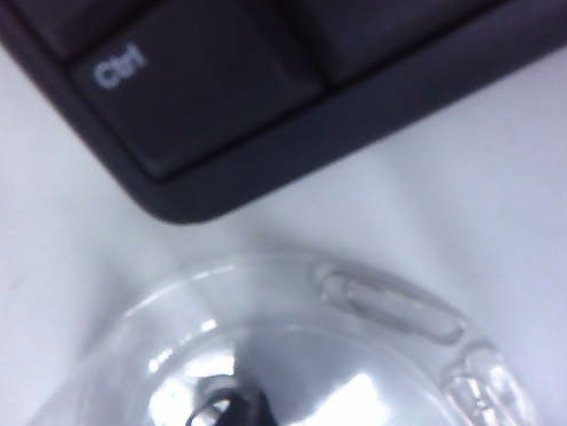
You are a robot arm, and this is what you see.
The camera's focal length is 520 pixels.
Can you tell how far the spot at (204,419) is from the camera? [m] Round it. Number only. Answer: 0.10
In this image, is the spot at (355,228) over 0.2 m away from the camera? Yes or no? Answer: No.
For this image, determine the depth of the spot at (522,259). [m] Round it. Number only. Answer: 0.08
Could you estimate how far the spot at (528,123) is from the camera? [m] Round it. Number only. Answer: 0.08
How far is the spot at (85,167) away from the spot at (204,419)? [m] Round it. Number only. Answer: 0.05
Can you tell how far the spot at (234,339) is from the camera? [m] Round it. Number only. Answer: 0.10
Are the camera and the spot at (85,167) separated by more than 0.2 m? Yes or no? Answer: No.
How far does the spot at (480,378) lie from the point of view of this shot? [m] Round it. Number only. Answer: 0.09
